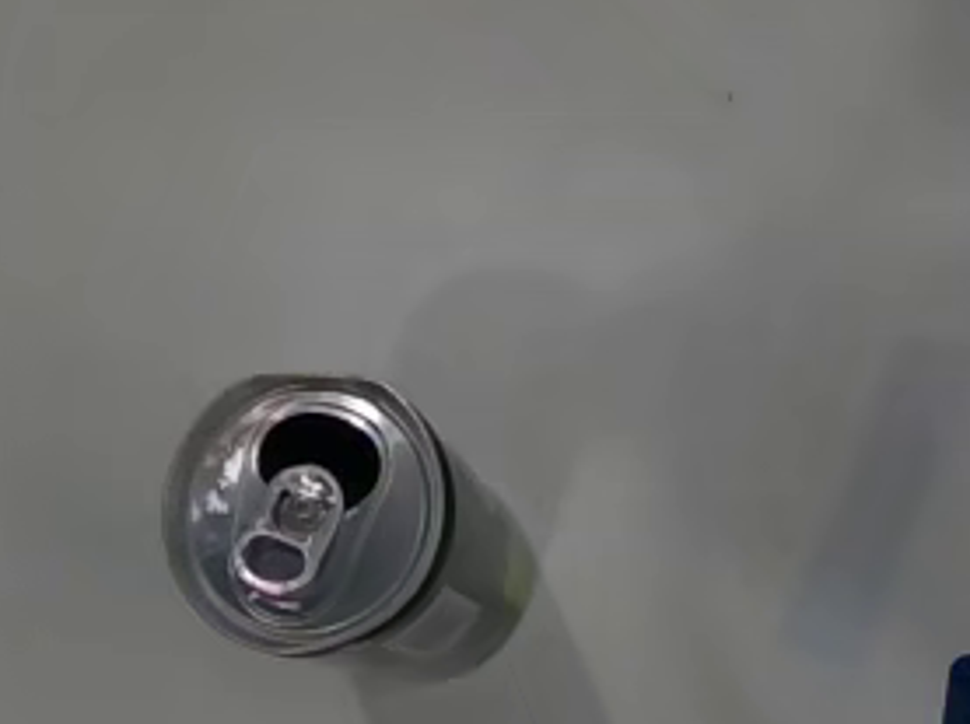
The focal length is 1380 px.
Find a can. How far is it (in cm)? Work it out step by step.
Pixel: (358, 519)
Edge pixels: (331, 652), (373, 383)
Size in the image = sqrt((373 - 331)^2 + (652 - 383)^2) = 272 px
True size: about 4.9 cm
Depth = focal length * true size / size in the image = 1380 * 4.9 / 272 = 24.9 cm
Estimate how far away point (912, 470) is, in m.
0.33
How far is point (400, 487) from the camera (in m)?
0.24
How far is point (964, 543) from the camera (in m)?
0.32
